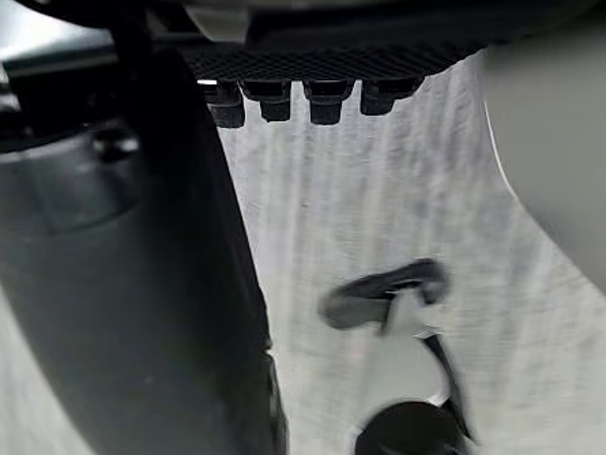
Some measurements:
1. Work out whether the point at (226,304) or the point at (489,259) is the more distant one.
(1) the point at (226,304)
(2) the point at (489,259)
2
2. Please tell me whether the point at (357,70) or the point at (352,173) is farther from the camera.
(1) the point at (352,173)
(2) the point at (357,70)
1
3. At what distance from the camera does the point at (202,437) appear?
(1) 68 mm
(2) 37 mm
1
4. Estimate the distance from the camera to the point at (334,380).
(1) 409 mm
(2) 1166 mm
(3) 690 mm
(4) 242 mm
3
5. How far does the camera sit from the point at (572,331)?
(1) 168 mm
(2) 634 mm
(3) 327 mm
(4) 87 mm
2
6. Find the real distance, not the image one, between the point at (572,331) and the point at (202,437).
(1) 716 mm
(2) 380 mm
1
